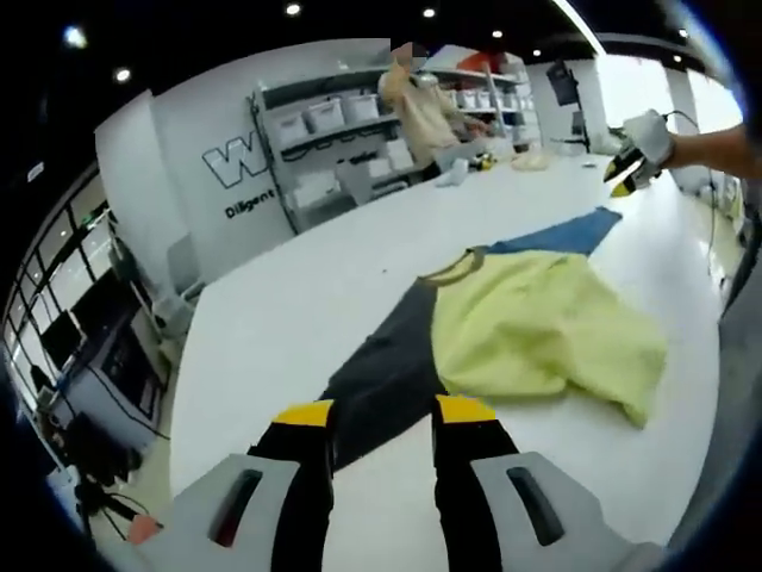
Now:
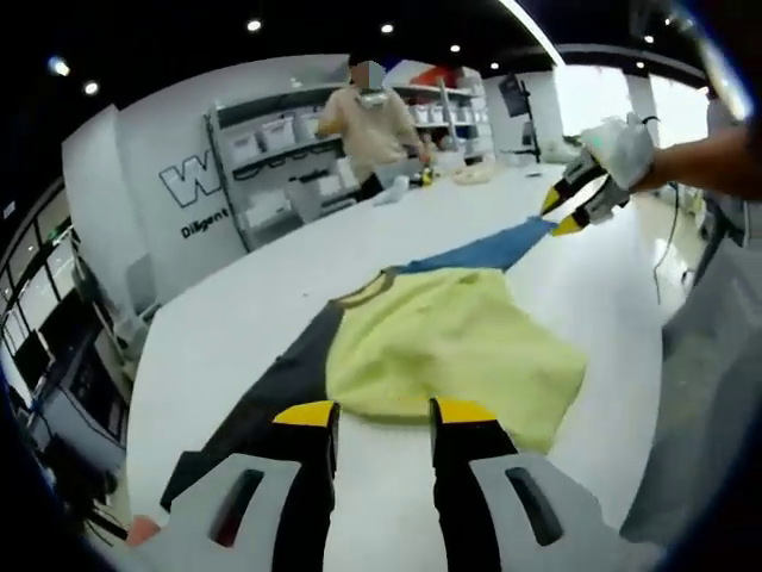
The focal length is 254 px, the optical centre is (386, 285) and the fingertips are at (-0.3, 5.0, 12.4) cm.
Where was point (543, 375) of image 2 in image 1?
[647, 353]
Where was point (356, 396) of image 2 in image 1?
[473, 376]
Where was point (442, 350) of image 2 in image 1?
[563, 328]
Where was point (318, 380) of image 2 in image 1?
[425, 360]
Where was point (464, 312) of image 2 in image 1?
[573, 292]
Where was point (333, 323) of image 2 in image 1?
[428, 301]
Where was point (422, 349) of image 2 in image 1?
[544, 326]
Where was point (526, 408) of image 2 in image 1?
[634, 383]
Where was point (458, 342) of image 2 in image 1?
[575, 320]
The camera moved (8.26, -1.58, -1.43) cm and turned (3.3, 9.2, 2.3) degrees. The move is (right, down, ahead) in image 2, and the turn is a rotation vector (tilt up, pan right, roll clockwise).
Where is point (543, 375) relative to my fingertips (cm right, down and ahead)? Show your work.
Match in image 1: (647, 353)
Lens distortion: too large to triangulate
Depth ≈ 17.7 cm
Right of the camera ≈ 13.5 cm
Down from the camera ≈ 7.8 cm
From the fingertips = (right, down, depth) - fingertips = (13.5, 7.8, 17.7) - (-0.3, 5.0, 12.4) = (13.8, 2.8, 5.3) cm
Is that point where the fingertips would close? no
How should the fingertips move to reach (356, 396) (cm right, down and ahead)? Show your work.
Match in image 1: (473, 376)
Lens distortion: too large to triangulate
Depth ≈ 25.0 cm
Right of the camera ≈ -3.2 cm
Down from the camera ≈ 11.8 cm
From the fingertips = (right, down, depth) - fingertips = (-3.2, 11.8, 25.0) - (-0.3, 5.0, 12.4) = (-2.9, 6.8, 12.6) cm
Is that point where the fingertips would close? no
